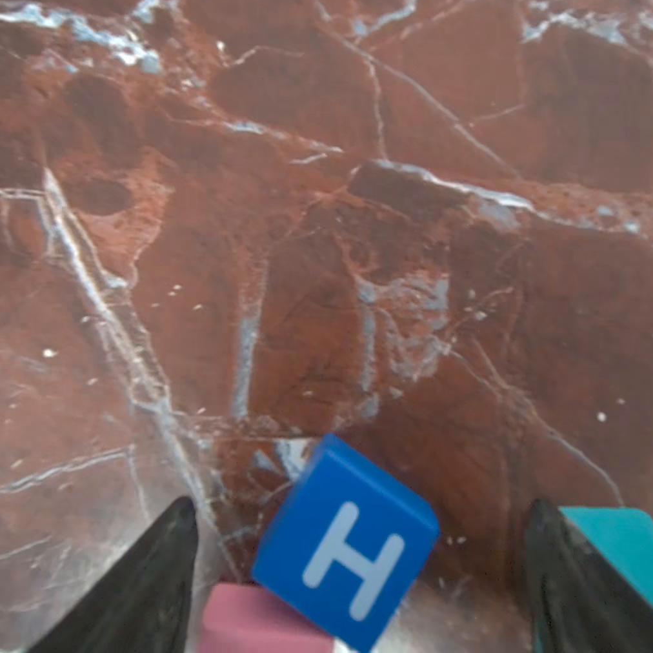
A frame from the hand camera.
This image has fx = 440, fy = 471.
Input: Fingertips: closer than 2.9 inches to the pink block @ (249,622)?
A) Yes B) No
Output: A) Yes
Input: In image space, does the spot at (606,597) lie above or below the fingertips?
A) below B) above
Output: A) below
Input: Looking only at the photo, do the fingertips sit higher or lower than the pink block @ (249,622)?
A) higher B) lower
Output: A) higher
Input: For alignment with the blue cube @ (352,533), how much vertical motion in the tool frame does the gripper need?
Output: Down by 0.1 inches.
